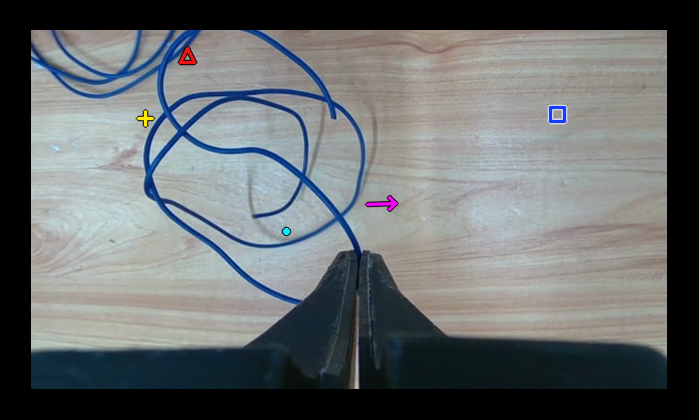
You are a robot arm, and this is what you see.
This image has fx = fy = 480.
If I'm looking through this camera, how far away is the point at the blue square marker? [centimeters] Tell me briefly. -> 20.9 cm, roughly.
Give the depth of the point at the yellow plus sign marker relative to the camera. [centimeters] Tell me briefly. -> It's roughly 23.4 cm from the lens.
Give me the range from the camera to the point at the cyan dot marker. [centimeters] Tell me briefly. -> 23.9 cm from the camera.
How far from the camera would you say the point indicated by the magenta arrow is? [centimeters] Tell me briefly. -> Roughly 22.8 cm from the viewpoint.
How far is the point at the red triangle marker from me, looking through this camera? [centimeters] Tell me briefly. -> I'd estimate 22.3 cm.
